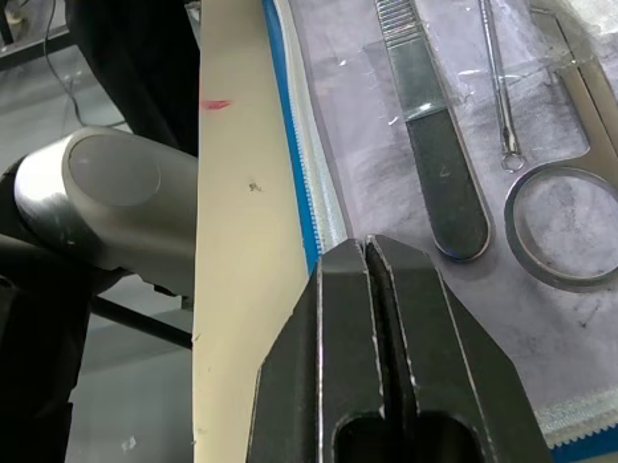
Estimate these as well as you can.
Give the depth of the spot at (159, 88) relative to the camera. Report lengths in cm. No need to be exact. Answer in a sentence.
The spot at (159, 88) sits 85 centimetres from the camera.
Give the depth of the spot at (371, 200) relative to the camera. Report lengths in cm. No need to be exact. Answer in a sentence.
The spot at (371, 200) sits 11 centimetres from the camera.
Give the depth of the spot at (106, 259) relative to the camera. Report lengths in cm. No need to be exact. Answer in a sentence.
The spot at (106, 259) sits 31 centimetres from the camera.
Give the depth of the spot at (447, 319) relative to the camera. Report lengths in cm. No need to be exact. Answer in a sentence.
The spot at (447, 319) sits 7 centimetres from the camera.
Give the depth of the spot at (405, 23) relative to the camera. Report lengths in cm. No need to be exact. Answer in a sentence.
The spot at (405, 23) sits 14 centimetres from the camera.
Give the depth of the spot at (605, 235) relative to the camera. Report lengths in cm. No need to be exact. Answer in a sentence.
The spot at (605, 235) sits 9 centimetres from the camera.
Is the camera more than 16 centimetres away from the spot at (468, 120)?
No
